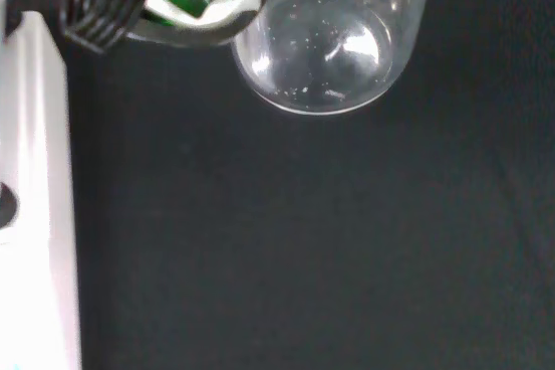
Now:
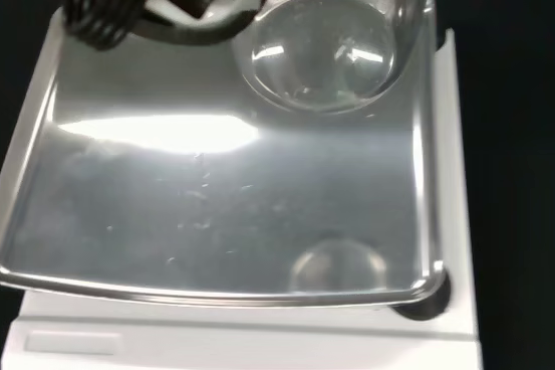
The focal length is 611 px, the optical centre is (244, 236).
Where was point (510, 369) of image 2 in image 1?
[118, 266]
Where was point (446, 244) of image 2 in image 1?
[24, 174]
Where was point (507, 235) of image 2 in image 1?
[117, 170]
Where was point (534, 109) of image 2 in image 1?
[137, 72]
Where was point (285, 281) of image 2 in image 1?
out of view
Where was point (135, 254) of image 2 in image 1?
out of view
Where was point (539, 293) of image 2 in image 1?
[140, 208]
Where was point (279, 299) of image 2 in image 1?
out of view
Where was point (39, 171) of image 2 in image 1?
out of view
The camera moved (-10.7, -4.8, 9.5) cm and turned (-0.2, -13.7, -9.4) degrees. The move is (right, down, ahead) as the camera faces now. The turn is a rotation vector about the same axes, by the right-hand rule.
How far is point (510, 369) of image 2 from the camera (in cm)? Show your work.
Same point in image 1: (118, 266)
Lens distortion: small
With the camera's turn undone = (118, 266) rotated by (0.2, 13.7, 9.4) degrees = (262, 255)
Parallax in x = 262 - 510 = -248 px
Pixels from centre = 262 - 244 = 18 px
Depth = (focal length * move right - pixels from centre * move ahead) / parallax = (611 * (-10.7) - 18 * 9.5) / (-248) = (-6537.7 - 171) / (-248) = -6708.7 / (-248) = 27.1 cm
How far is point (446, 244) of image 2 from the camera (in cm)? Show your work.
Same point in image 1: (24, 174)
Lens distortion: small
With the camera's turn undone = (24, 174) rotated by (0.2, 13.7, 9.4) degrees = (190, 153)
Parallax in x = 190 - 446 = -256 px
Pixels from centre = 190 - 244 = -54 px
Depth = (focal length * move right - pixels from centre * move ahead) / parallax = (611 * (-10.7) - (-54) * 9.5) / (-256) = (-6537.7 - (-513)) / (-256) = -6024.7 / (-256) = 23.5 cm
